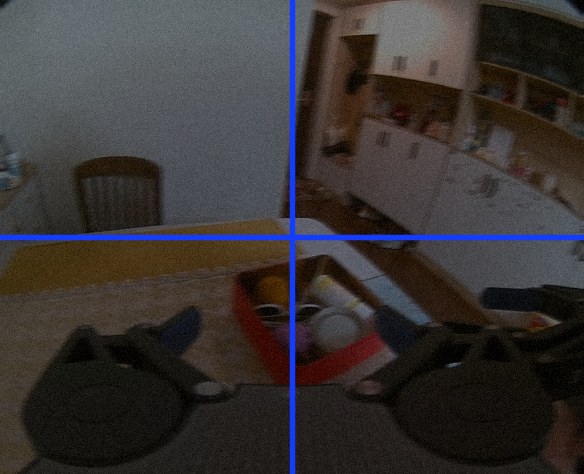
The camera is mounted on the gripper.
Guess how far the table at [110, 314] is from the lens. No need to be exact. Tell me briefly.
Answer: The camera depth at the table at [110, 314] is 34cm.
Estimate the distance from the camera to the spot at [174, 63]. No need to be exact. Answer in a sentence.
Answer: The distance from the camera to the spot at [174, 63] is 89cm.
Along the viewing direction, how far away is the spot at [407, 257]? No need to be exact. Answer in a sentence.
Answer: The distance between the lens and the spot at [407, 257] is 213cm.
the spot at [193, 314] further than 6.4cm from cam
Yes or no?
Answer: Yes
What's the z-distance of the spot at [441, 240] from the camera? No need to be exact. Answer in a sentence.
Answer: The range from the camera to the spot at [441, 240] is 188cm.
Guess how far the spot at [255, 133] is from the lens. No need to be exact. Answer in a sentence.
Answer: The z-distance from the camera to the spot at [255, 133] is 124cm.
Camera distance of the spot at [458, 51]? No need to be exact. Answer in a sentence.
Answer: The distance from the camera to the spot at [458, 51] is 134cm.
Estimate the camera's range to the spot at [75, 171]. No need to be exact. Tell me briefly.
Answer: The camera is separated from the spot at [75, 171] by 86cm.
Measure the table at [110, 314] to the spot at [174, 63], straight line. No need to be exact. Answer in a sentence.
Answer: The segment joining the table at [110, 314] and the spot at [174, 63] has a length of 104cm.
